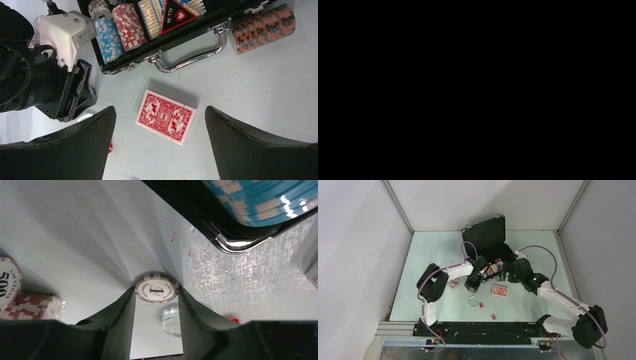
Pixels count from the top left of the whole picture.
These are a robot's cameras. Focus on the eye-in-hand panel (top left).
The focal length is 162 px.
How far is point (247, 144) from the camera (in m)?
0.075
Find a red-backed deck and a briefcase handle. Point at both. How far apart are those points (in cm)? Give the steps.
Red-backed deck: pixel (165, 117), depth ≈ 26.6 cm
Briefcase handle: pixel (195, 57), depth ≈ 25.2 cm
Gap in the image plane ≈ 10.5 cm
Depth gap = 26.6 - 25.2 = 1.4 cm
Total distance = √(gap in the image plane² + depth gap²) = √(10.5² + 1.4²) = 10.6 cm
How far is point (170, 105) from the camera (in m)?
0.262
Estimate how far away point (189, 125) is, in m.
0.255
